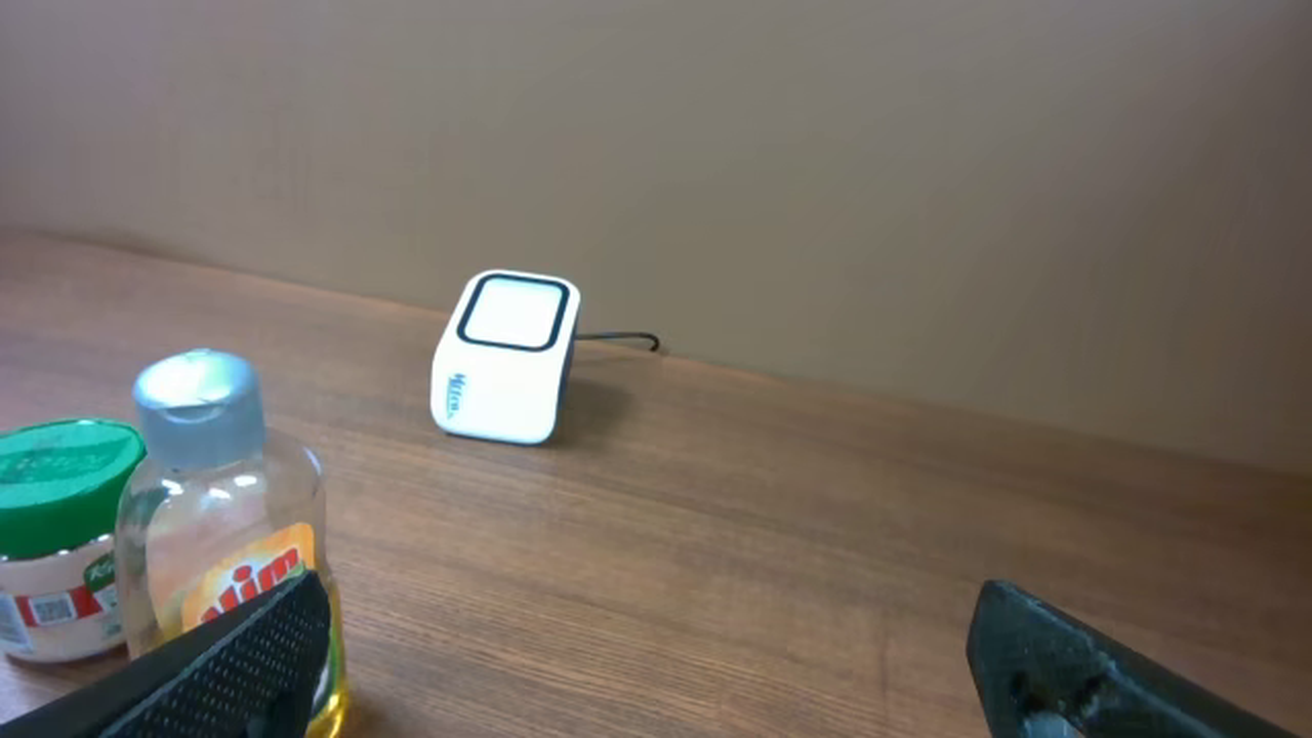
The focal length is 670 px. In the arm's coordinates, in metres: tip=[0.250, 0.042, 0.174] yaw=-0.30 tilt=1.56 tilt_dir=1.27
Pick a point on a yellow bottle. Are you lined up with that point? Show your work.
Yellow bottle: at (220, 505)
Going straight down, the gripper lands: below the image
Error right in the image ≈ -0.120 m
Error up in the image ≈ 0.088 m
Image right, in the arm's axes = (cos(yaw), sin(yaw)) = (cos(-0.30), sin(-0.30)) = (0.955, -0.296)
Image up, in the arm's axes = (-sin(yaw), cos(yaw)) = (0.296, 0.955)
Move = error right × image right + error up × image up = -0.120 × (0.955, -0.296) + 0.088 × (0.296, 0.955) = (-0.089, 0.120) m
Goal = tip + move = (0.250, 0.042) + (-0.089, 0.120) = (0.161, 0.162) m
Length of the move = √((-0.089)² + 0.120²) = 0.149 m
Lined up (within 0.02 m)? 0.149 ≥ 0.02, so no
